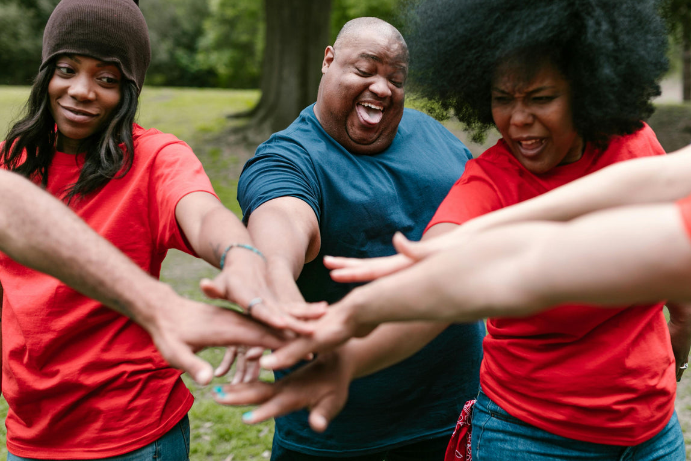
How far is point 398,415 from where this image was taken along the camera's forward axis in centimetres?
288

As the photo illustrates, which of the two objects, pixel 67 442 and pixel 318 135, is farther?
pixel 318 135

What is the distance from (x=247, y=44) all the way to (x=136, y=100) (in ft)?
106

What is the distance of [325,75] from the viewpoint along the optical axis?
3.07 metres

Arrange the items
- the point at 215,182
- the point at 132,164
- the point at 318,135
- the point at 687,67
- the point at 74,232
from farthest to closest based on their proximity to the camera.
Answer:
the point at 687,67, the point at 215,182, the point at 318,135, the point at 132,164, the point at 74,232

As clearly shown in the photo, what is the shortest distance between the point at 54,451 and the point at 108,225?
2.47ft

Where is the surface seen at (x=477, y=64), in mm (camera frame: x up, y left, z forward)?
(578, -460, 2373)

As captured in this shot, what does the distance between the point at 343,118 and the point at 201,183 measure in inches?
34.1

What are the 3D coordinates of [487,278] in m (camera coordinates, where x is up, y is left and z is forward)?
(-0.09, -0.28, 1.33)

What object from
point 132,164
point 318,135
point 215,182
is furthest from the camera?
point 215,182

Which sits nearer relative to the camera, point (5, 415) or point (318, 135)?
point (318, 135)

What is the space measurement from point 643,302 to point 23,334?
6.27 feet

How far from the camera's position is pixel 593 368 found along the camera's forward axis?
6.83 ft

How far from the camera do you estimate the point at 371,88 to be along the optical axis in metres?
2.90

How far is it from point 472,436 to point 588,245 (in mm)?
1376

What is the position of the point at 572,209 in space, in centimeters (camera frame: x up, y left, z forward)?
(6, -60, 180)

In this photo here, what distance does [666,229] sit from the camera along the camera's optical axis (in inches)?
44.1

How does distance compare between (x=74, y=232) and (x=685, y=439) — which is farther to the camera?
(x=685, y=439)

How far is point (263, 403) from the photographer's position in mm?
1929

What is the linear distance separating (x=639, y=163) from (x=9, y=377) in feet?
6.89

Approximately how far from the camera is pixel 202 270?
31.2ft

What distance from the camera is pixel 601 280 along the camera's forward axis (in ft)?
3.89

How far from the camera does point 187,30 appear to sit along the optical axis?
34.8 m
